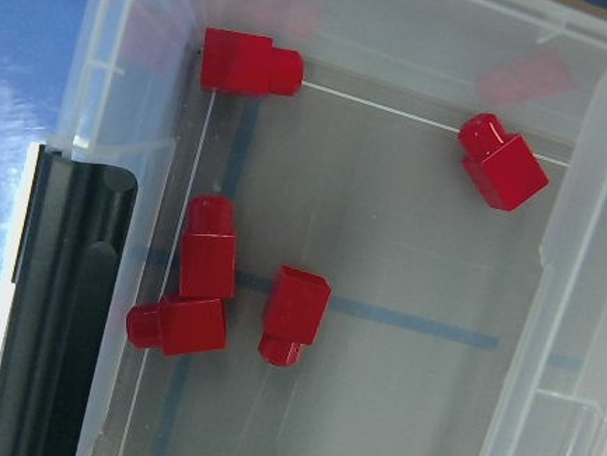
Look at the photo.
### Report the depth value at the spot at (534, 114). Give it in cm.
I'd say 37.6 cm.

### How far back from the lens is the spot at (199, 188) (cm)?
The depth is 40.4 cm.

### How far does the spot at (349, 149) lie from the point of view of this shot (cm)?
It's roughly 41.2 cm from the lens.

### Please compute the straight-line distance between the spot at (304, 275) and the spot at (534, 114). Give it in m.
Just about 0.165 m.

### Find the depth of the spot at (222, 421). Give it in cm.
Around 42.7 cm.

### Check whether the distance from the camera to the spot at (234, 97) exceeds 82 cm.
no

